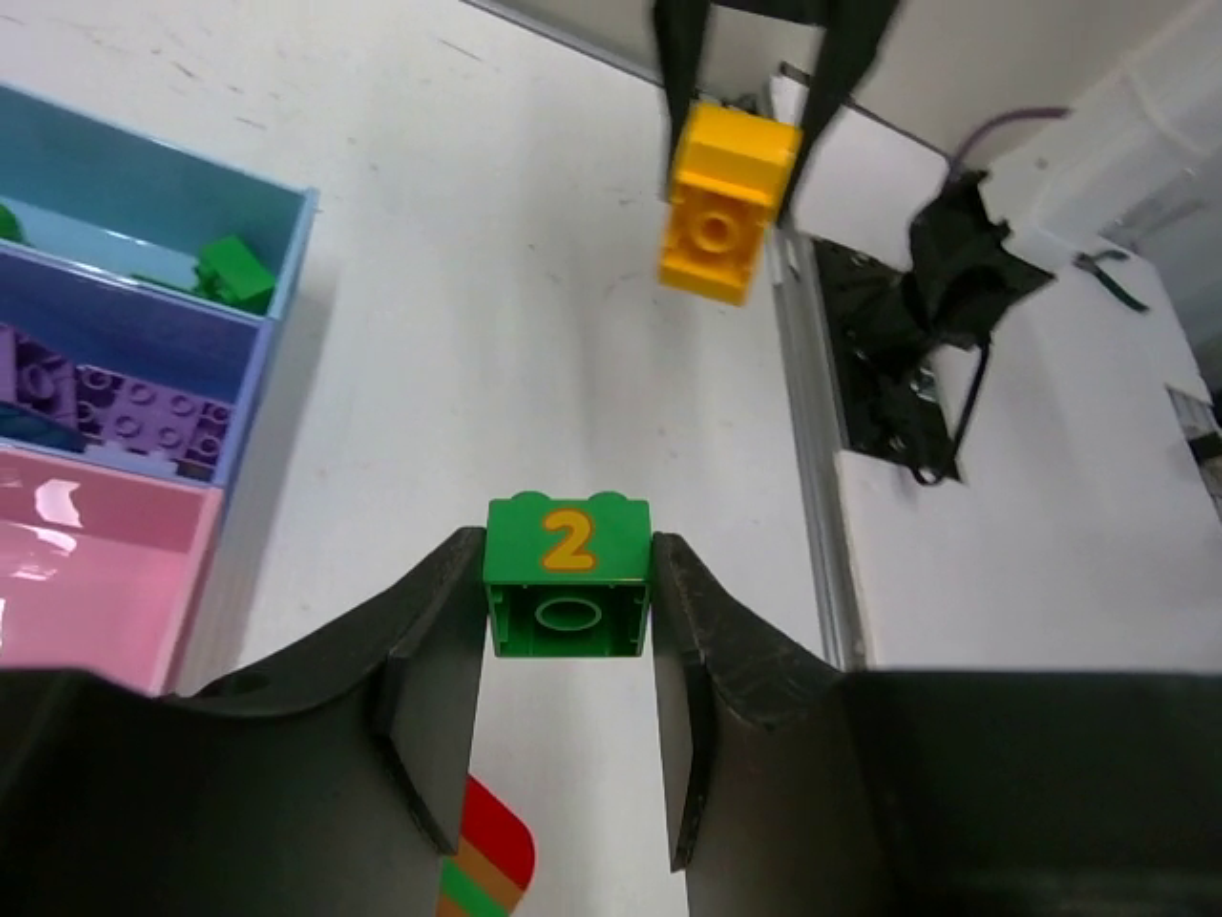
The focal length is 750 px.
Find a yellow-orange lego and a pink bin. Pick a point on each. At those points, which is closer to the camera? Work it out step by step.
Yellow-orange lego: pixel (732, 170), depth ≈ 22.2 cm
Pink bin: pixel (104, 549), depth ≈ 30.3 cm
Comparison: 22.2 < 30.3
Closer: yellow-orange lego
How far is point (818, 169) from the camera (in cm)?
66.7
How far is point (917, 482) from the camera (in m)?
0.550
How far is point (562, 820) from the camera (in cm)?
34.3
